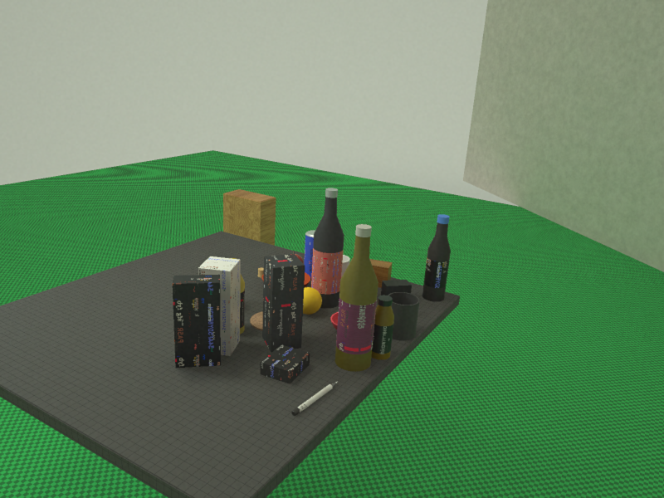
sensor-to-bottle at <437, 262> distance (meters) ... 1.48
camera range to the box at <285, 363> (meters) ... 1.12
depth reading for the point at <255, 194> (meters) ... 2.75
